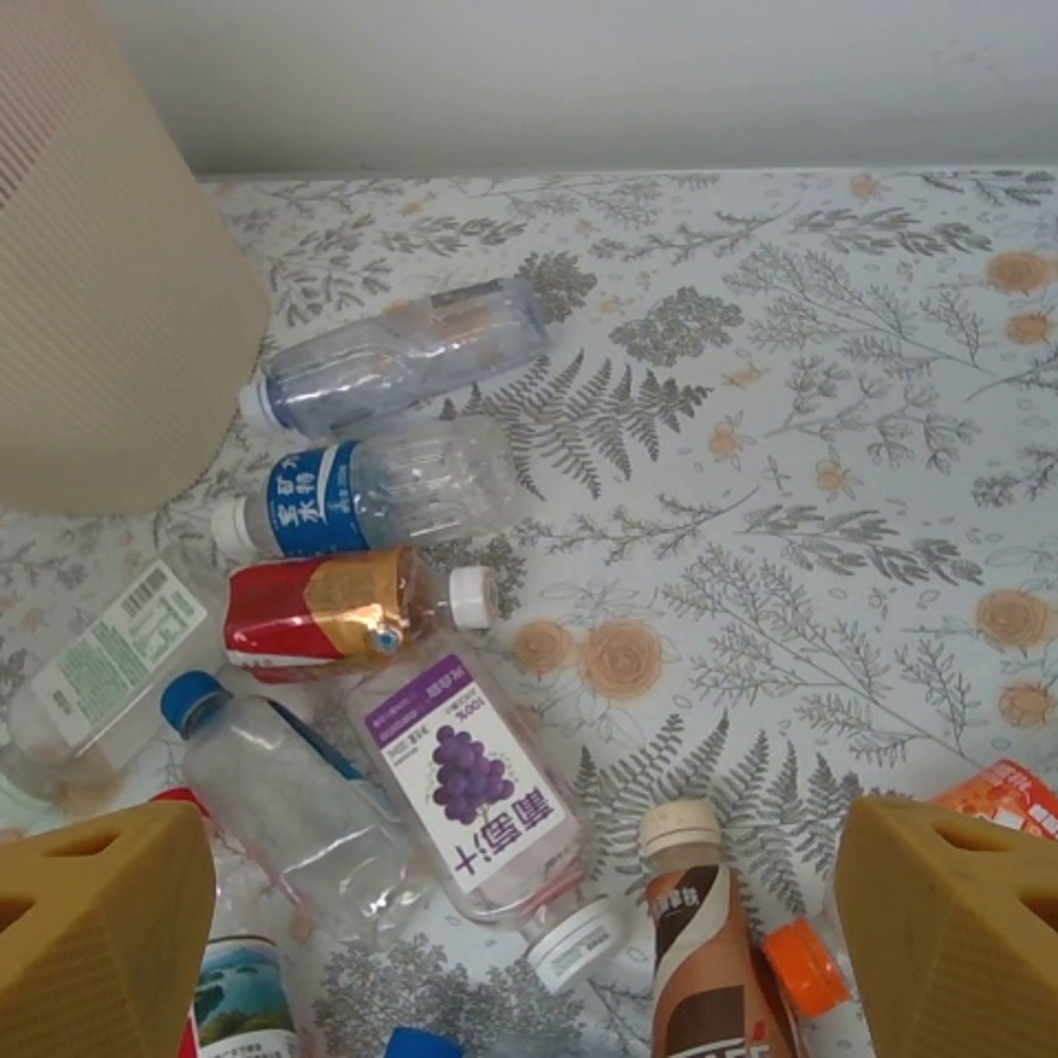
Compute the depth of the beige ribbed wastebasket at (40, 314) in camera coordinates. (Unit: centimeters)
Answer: 41.1 centimeters
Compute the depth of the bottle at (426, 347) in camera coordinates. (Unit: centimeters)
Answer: 48.7 centimeters
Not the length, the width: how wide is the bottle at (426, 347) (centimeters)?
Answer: 5.3 centimeters
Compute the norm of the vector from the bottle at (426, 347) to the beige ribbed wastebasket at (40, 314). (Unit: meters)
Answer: 0.192 meters
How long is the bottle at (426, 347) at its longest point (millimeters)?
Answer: 183 millimeters
